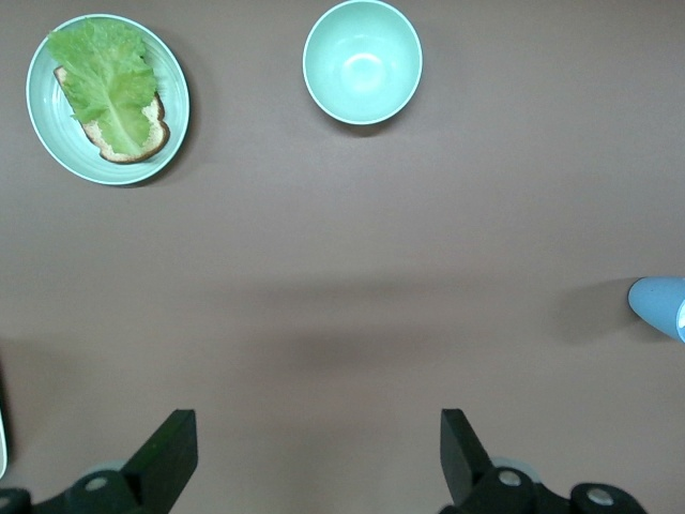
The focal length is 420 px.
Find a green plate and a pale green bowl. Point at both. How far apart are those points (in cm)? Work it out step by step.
Green plate: at (52, 138), depth ≈ 51.8 cm
Pale green bowl: at (363, 63), depth ≈ 50.5 cm
Gap in the image plane ≈ 40.0 cm
Depth gap = 51.8 − 50.5 = 1.3 cm
Straight-line distance = √(gap in the image plane² + depth gap²) = √(40.0² + 1.3²) = 40.0 cm
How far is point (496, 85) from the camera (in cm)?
51.5
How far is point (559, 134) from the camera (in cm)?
52.3
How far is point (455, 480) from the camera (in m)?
0.129
